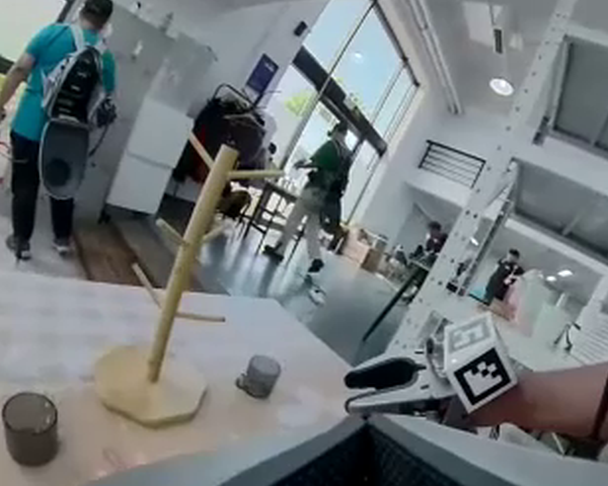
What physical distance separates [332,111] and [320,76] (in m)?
0.63

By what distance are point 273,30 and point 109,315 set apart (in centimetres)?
392.5

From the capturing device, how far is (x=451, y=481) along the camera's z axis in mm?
54

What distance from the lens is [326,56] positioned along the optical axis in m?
4.19

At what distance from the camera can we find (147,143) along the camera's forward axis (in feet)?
8.89

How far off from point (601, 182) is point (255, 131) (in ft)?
10.43

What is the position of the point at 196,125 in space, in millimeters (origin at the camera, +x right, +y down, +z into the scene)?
(-1187, -1267, 3191)

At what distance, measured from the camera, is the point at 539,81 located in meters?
0.56

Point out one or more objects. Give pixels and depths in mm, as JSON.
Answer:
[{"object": "tree", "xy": [180, 293], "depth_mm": 379}]

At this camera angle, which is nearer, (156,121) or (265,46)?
(156,121)

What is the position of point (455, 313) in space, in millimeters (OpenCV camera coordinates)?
(364, 170, 649)

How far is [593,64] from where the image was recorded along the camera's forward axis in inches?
22.09

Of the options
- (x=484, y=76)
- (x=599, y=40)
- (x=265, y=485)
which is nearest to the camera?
(x=265, y=485)

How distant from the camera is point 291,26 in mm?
3470

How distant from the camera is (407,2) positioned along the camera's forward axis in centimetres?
411.6

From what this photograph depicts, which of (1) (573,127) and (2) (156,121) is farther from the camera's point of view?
(2) (156,121)

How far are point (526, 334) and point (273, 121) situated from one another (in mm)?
3886

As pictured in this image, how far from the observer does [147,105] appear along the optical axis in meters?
2.57
